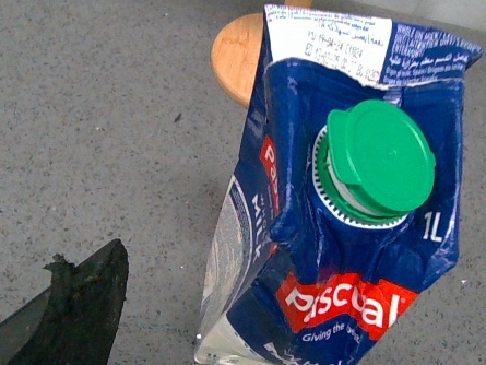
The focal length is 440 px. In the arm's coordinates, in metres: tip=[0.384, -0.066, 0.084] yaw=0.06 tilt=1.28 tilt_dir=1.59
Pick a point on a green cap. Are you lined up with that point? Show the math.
Green cap: at (381, 154)
Going straight down, the gripper lands at: (297, 286)
Gap right in the image ≈ 0.016 m
Gap up in the image ≈ 0.023 m
Image right, in the arm's axes = (cos(yaw), sin(yaw)) = (cos(0.06), sin(0.06)) = (0.998, 0.060)
Image up, in the arm's axes = (-sin(yaw), cos(yaw)) = (-0.060, 0.998)
Move = gap right * image right + gap up * image up = 0.016 * (0.998, 0.060) + 0.023 * (-0.060, 0.998) = (0.015, 0.024) m
New position = tip + move = (0.384, -0.066) + (0.015, 0.024) = (0.399, -0.042) m
Length of the move = sqrt(0.015^2 + 0.024^2) = 0.028 m
Lined up (within 0.02 m)? 0.028 >= 0.02, so no
